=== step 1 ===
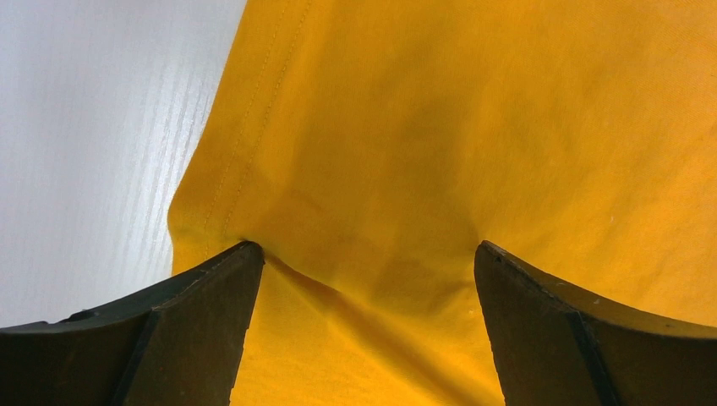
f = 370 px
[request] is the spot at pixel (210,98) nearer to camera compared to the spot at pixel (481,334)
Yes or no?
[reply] yes
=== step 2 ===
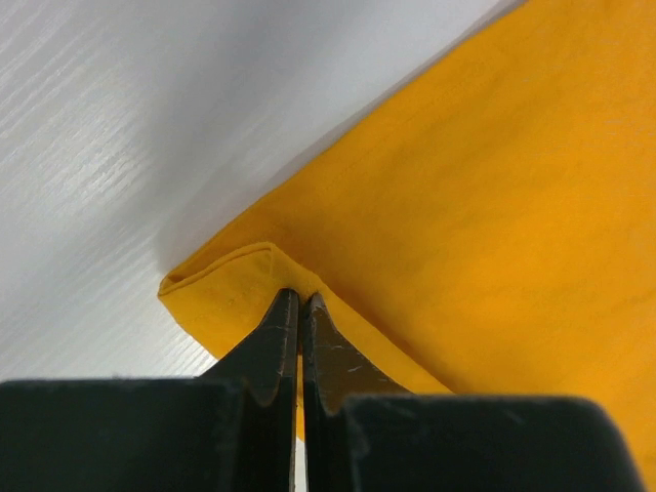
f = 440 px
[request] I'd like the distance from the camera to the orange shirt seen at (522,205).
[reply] about 22.0 cm
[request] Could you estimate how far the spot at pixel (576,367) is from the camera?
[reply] about 27.2 cm
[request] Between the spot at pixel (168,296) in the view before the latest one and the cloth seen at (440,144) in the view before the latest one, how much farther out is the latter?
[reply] about 5.6 cm
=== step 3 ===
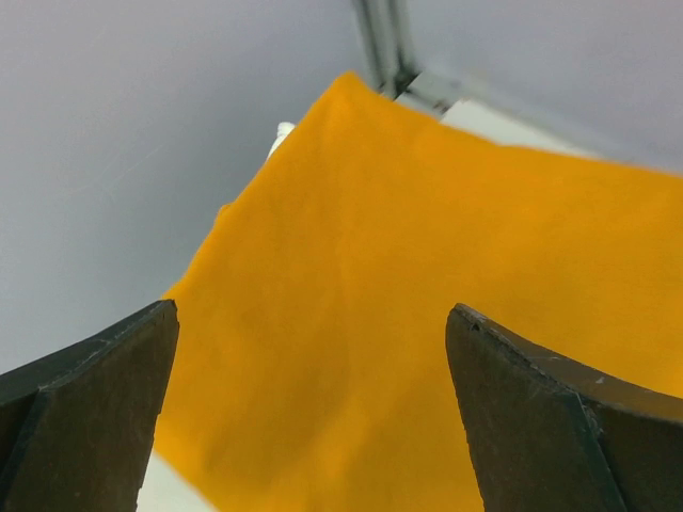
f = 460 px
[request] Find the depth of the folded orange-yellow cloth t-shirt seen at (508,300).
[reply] about 23.5 cm
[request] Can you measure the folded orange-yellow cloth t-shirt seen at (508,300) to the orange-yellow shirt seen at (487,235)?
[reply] about 3.7 cm
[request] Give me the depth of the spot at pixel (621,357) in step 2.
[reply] about 28.2 cm
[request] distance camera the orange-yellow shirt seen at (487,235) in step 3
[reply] about 25.0 cm
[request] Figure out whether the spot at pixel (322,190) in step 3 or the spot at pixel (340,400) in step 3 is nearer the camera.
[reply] the spot at pixel (340,400) in step 3
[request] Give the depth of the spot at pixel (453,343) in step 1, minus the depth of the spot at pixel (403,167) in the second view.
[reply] -2.6 cm
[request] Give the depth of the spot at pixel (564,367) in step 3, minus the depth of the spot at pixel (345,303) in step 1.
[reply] -6.5 cm
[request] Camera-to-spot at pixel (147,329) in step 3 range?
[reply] about 12.2 cm
